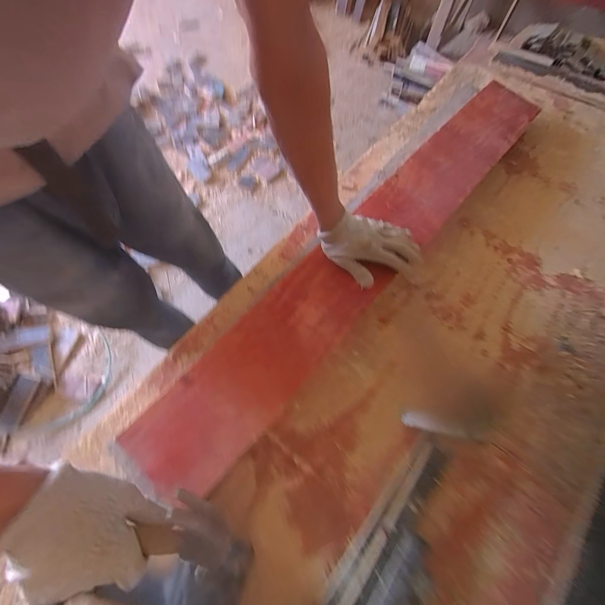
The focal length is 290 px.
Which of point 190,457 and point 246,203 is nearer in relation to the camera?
point 190,457

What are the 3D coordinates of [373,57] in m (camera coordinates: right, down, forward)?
(0.442, -1.523, 1.780)

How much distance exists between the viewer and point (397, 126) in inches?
30.46

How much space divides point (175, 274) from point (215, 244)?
2.136 ft

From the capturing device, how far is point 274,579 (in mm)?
397

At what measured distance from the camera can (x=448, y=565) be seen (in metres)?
0.41

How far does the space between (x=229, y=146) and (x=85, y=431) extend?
1491mm

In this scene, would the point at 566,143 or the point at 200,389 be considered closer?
the point at 200,389

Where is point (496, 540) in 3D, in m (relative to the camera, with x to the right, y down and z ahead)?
(0.286, 0.350, 0.422)

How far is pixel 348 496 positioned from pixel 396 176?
61.4cm

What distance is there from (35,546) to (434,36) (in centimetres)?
234.8

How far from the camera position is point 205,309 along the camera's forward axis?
1.24 metres

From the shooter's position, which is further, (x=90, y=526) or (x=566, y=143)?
(x=566, y=143)

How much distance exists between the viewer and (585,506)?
0.44 metres

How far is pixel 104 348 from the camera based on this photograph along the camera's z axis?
1161 mm

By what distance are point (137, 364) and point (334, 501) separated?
99.4 centimetres

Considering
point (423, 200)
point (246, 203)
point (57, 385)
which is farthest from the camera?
point (246, 203)

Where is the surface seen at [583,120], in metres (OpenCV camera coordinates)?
(0.713, -0.462, 0.726)

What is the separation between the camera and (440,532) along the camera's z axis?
0.42m

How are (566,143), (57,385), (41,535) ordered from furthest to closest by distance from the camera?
1. (57,385)
2. (566,143)
3. (41,535)

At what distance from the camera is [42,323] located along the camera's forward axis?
1.19m

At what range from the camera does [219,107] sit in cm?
170.1

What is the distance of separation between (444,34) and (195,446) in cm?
220.8
